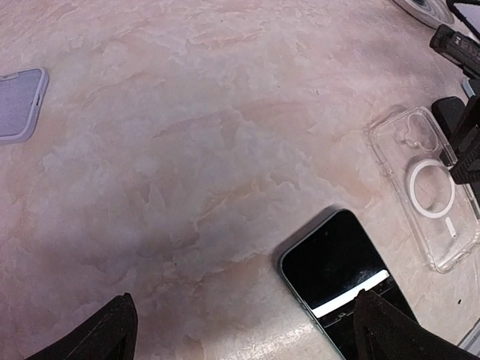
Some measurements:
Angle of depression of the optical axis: 71°
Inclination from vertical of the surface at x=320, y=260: 85°
